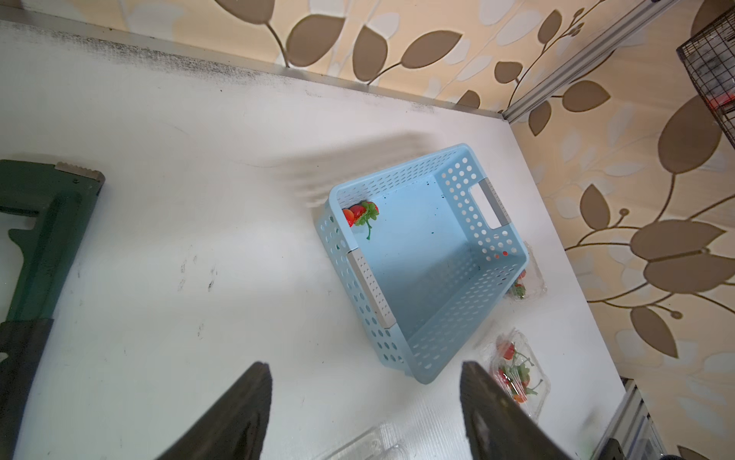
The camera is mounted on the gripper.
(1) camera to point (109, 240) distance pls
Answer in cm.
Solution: Somewhere near 22.9 cm.
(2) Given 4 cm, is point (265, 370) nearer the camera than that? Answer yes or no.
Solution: no
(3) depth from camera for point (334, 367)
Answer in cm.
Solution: 29.0 cm, roughly.
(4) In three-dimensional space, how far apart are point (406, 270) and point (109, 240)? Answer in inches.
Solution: It comes to 13.0 in.
